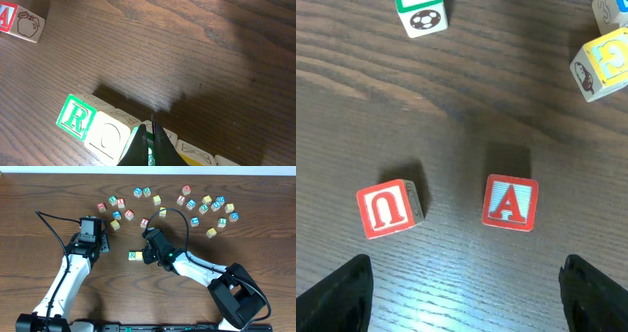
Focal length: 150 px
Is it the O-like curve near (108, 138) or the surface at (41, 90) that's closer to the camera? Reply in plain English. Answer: The closer one is the O-like curve near (108, 138).
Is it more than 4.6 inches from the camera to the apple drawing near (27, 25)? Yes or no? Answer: Yes.
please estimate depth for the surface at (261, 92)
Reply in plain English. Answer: 4.4 inches or so.
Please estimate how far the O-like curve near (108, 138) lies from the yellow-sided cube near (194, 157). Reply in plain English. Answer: Just about 2.4 inches.
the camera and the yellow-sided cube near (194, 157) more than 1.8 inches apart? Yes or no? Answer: Yes.
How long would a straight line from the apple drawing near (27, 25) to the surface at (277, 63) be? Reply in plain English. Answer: Looks like 9.3 inches.
